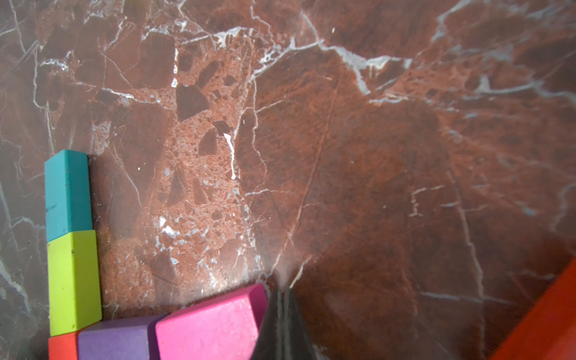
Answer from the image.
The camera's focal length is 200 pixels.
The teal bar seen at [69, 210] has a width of 1.3 inches.
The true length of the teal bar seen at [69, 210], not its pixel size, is 2.3 inches.
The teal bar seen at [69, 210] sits 5.7 inches from the camera.
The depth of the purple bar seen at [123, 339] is 4.5 inches.
